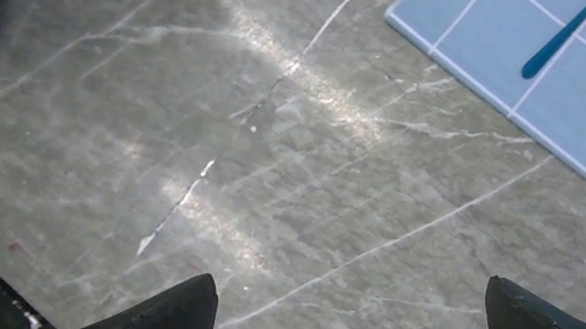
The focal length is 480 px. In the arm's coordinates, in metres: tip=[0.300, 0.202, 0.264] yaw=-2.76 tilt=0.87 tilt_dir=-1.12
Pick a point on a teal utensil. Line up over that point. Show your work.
Teal utensil: pixel (535, 63)
Spot straight below the gripper: (389, 249)
Offset right in the image ≈ 0.119 m
Offset up in the image ≈ 0.152 m
Image right, in the arm's axes = (cos(yaw), sin(yaw)) = (cos(-2.76), sin(-2.76)) = (-0.928, -0.372)
Image up, in the arm's axes = (-sin(yaw), cos(yaw)) = (0.372, -0.928)
Move = offset right * image right + offset up * image up = 0.119 * (-0.928, -0.372) + 0.152 * (0.372, -0.928) = (-0.054, -0.185) m
Goal = tip + move = (0.300, 0.202) + (-0.054, -0.185) = (0.246, 0.017) m
Distance to move = sqrt((-0.054)^2 + (-0.185)^2) = 0.193 m
Lined up before the move (within 0.02 m)? 0.193 >= 0.02, so no
